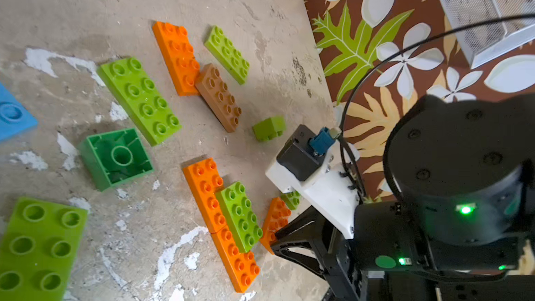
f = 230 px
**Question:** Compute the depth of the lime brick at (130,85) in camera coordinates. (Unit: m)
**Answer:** About 0.179 meters

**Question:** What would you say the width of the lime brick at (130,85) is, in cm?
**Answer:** About 3.0 centimeters

